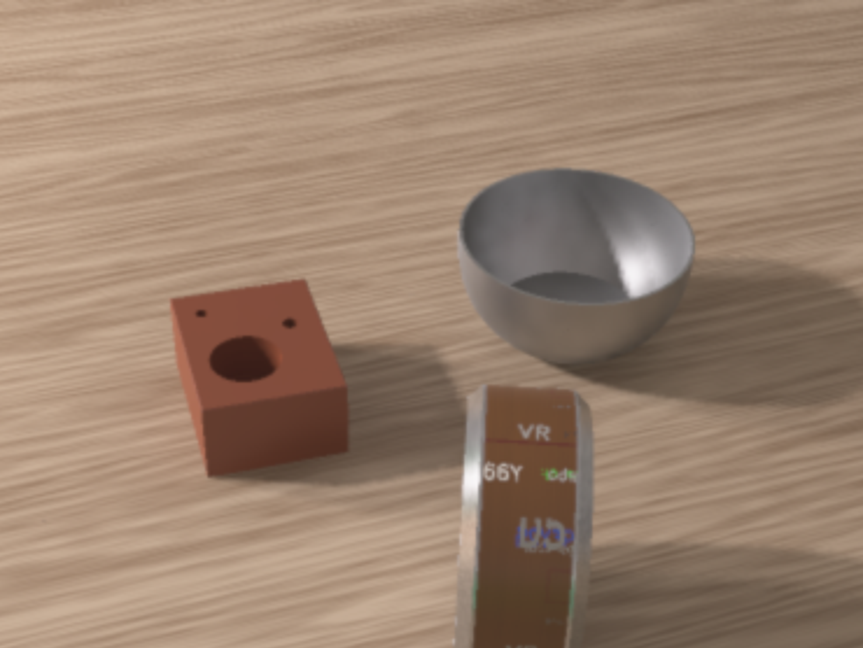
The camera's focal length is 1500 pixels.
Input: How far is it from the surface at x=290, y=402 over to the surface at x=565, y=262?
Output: around 151 millimeters
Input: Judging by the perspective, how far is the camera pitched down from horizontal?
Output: around 38 degrees
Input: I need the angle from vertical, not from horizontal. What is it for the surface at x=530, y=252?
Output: around 37 degrees
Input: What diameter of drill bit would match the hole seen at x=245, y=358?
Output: around 25 millimeters
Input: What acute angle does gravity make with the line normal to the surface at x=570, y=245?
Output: around 55 degrees
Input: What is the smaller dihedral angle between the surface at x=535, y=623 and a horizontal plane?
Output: around 79 degrees
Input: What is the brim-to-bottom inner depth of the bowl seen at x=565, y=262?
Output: around 39 millimeters
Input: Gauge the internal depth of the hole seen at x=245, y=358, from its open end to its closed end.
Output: around 17 millimeters
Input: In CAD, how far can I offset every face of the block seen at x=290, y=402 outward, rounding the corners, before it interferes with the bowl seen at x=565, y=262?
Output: around 56 millimeters
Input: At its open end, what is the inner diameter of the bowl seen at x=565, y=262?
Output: around 84 millimeters
